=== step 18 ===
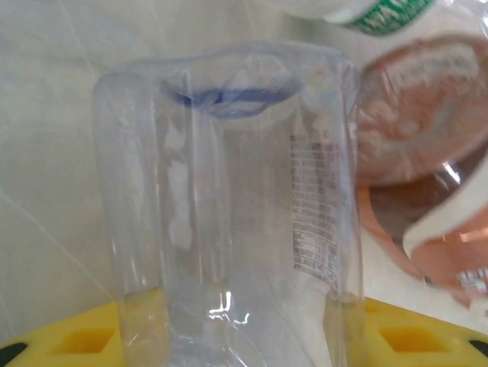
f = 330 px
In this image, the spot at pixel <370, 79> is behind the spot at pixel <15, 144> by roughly 31 mm.
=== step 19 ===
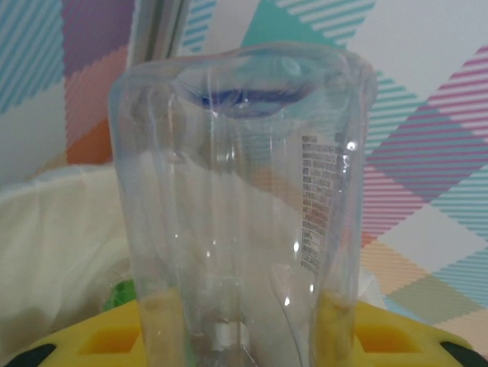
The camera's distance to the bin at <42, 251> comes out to 184 mm.
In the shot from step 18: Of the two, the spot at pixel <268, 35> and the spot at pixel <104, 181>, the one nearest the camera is the spot at pixel <104, 181>.
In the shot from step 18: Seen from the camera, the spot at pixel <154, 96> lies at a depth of 100 mm.
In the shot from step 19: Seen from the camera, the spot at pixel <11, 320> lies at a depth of 211 mm.
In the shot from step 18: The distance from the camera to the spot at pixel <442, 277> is 105 mm.
